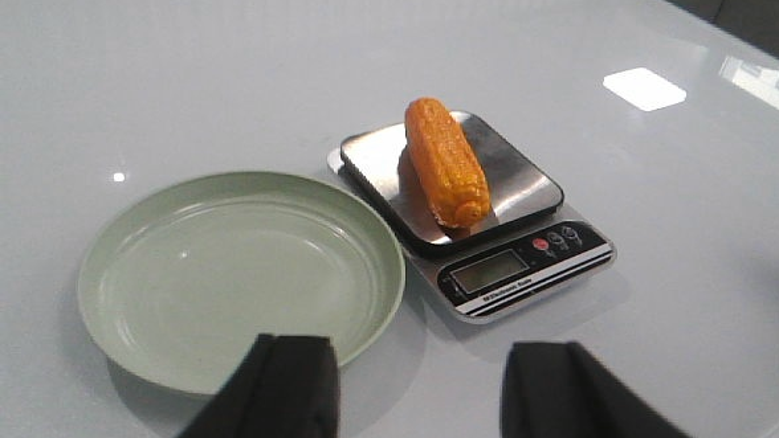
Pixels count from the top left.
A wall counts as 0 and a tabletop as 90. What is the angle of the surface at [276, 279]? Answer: approximately 89 degrees
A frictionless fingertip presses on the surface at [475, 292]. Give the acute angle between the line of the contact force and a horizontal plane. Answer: approximately 88 degrees
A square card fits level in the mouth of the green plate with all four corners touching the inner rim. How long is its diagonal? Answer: approximately 18.2 cm
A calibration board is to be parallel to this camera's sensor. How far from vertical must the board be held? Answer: approximately 41 degrees
